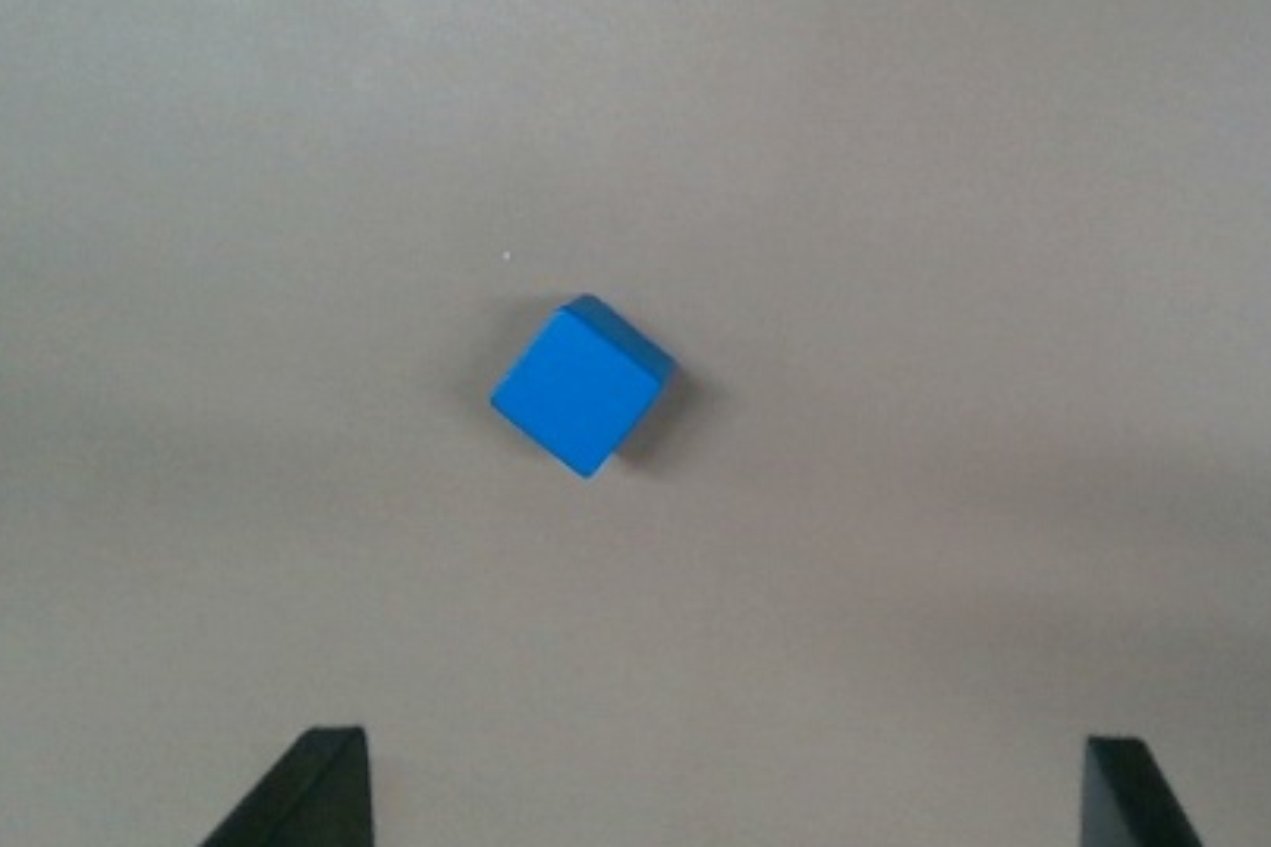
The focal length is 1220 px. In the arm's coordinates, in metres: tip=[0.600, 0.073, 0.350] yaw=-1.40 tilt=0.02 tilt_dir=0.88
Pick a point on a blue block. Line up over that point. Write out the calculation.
Blue block: pixel (593, 373)
Going straight down, the gripper lands at: (796, 378)
Offset right in the image ~ -0.077 m
Offset up in the image ~ 0.010 m
Image right, in the arm's axes = (cos(yaw), sin(yaw)) = (cos(-1.40), sin(-1.40)) = (0.170, -0.985)
Image up, in the arm's axes = (-sin(yaw), cos(yaw)) = (0.985, 0.170)
Move = offset right * image right + offset up * image up = -0.077 * (0.170, -0.985) + 0.010 * (0.985, 0.170) = (-0.003, 0.078) m
Goal = tip + move = (0.600, 0.073) + (-0.003, 0.078) = (0.597, 0.151) m
Distance to move = sqrt((-0.003)**2 + 0.078**2) = 0.078 m
Lined up before the move (within 0.02 m)? 0.078 >= 0.02, so no
